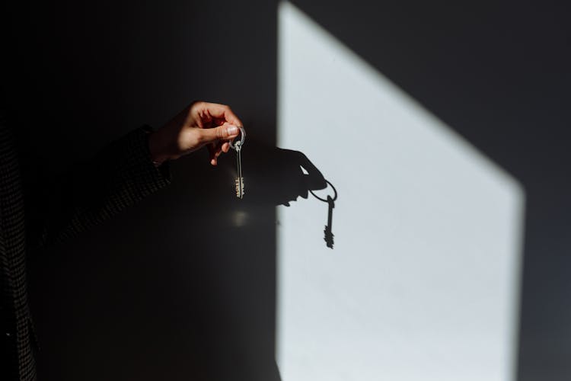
I'm curious how long the silver key near (239, 163) is. A rough figure will do.
0.1 m
